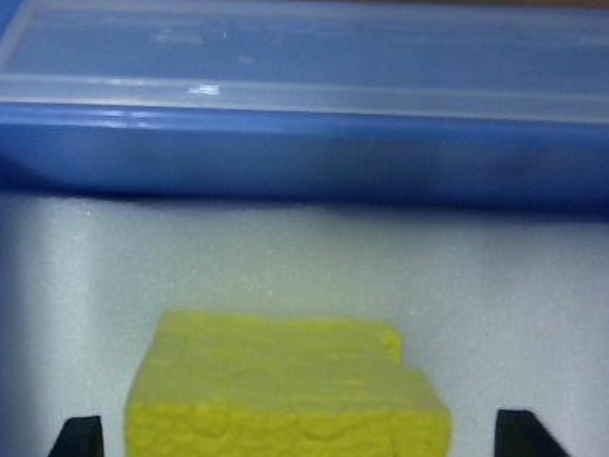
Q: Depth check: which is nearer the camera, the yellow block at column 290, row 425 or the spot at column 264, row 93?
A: yellow block at column 290, row 425
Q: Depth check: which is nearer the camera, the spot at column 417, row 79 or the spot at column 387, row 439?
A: spot at column 387, row 439
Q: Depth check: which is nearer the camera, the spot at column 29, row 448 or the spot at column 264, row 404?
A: spot at column 264, row 404
